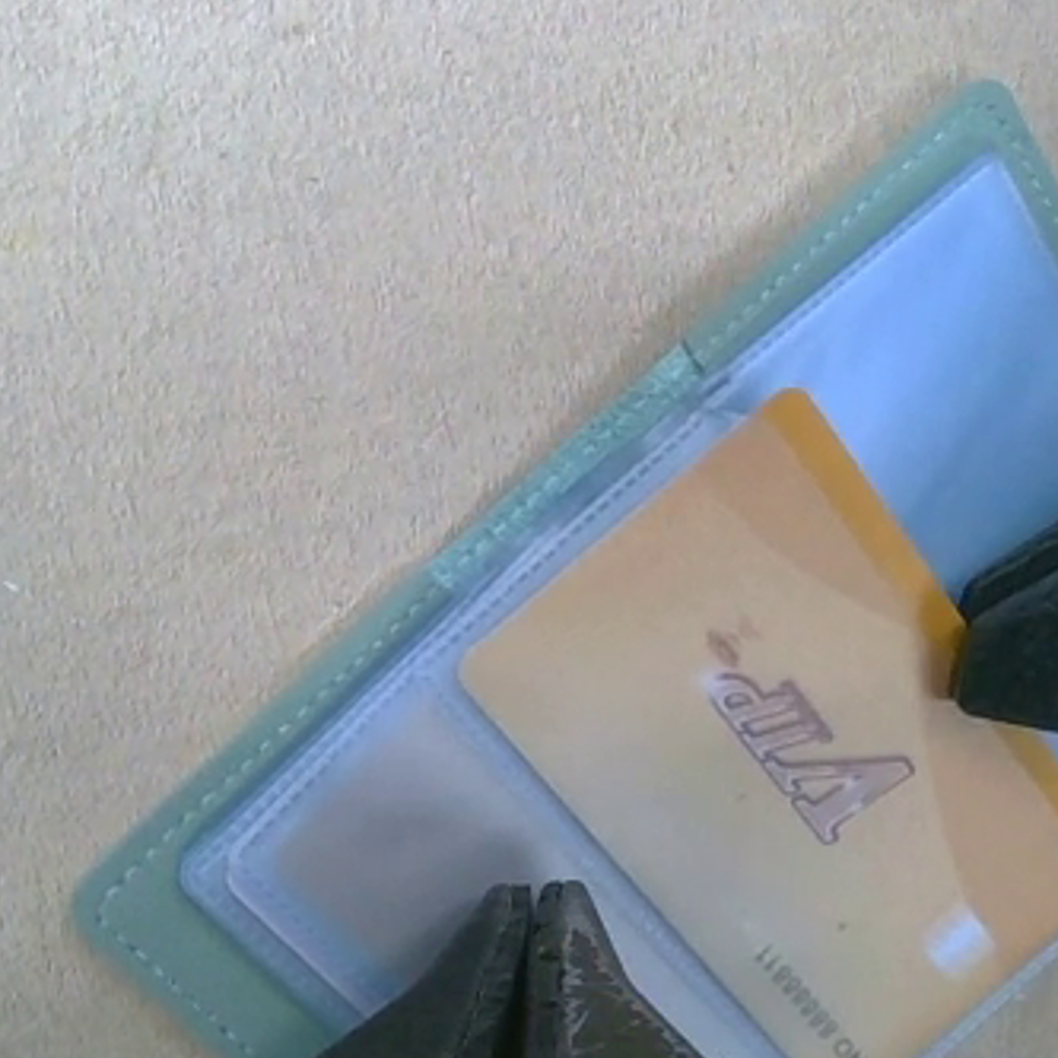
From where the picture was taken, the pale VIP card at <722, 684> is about 153mm away.
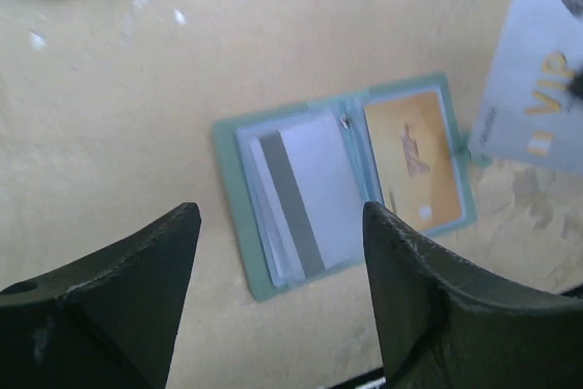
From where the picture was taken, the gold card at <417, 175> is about 265mm away.
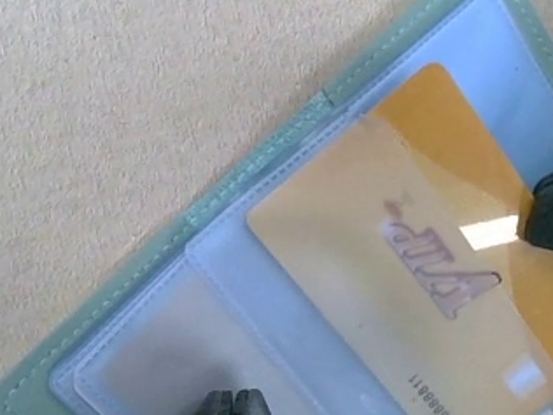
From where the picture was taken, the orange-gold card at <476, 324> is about 165mm away.
